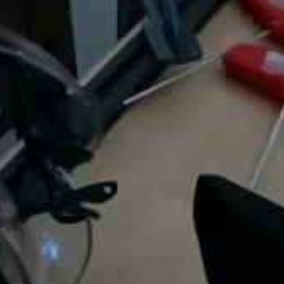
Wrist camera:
<question>So how far away from us is the surface at column 14, row 46 in this picture? Roughly is fine.</question>
<answer>The surface at column 14, row 46 lies at roughly 0.19 m from the camera.</answer>
<question>What's the distance between the surface at column 201, row 269 and the surface at column 153, row 72? Roughly is fine.</question>
<answer>The vector from the surface at column 201, row 269 to the surface at column 153, row 72 has a length of 0.11 m.</answer>
<question>How far is the surface at column 167, row 242 from the surface at column 16, row 33? Roughly is fine.</question>
<answer>The surface at column 167, row 242 and the surface at column 16, row 33 are 0.12 m apart.</answer>
<question>is the camera less than 0.52 m away from the surface at column 279, row 162</question>
<answer>Yes</answer>
<question>Please report the distance between the lens and the surface at column 201, row 269. Roughly is fine.</question>
<answer>The surface at column 201, row 269 lies at roughly 0.26 m from the camera.</answer>
